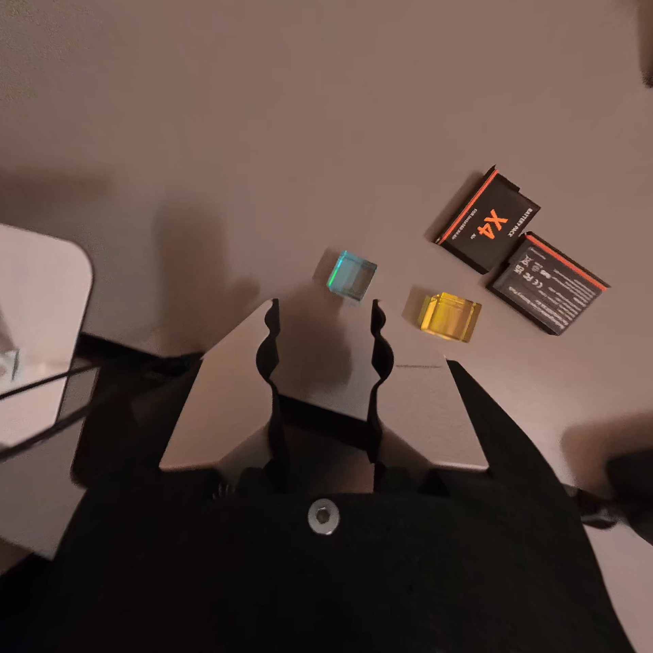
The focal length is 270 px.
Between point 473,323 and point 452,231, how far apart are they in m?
0.062

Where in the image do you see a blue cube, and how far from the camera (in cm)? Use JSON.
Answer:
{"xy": [351, 275], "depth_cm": 17.4}

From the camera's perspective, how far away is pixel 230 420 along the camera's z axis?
0.239ft

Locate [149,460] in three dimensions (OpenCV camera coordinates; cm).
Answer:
(-4.1, 3.1, 6.3)

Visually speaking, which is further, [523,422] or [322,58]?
[322,58]

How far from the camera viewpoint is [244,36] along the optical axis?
208mm

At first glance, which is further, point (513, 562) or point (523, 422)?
point (523, 422)

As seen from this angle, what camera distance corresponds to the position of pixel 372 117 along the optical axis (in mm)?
195

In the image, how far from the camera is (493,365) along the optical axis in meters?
0.182

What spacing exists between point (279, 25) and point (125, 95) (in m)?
0.132

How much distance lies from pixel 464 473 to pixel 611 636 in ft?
0.088

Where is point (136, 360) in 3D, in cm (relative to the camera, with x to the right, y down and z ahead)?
(-14.9, 2.7, 21.5)

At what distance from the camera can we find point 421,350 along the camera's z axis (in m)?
0.098

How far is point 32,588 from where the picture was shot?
0.921ft

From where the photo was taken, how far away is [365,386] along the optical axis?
19.1 centimetres

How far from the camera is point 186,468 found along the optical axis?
0.204 feet

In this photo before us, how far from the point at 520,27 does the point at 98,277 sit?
35.3 cm

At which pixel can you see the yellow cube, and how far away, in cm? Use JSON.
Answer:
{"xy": [449, 316], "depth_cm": 16.3}

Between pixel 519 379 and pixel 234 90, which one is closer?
pixel 519 379
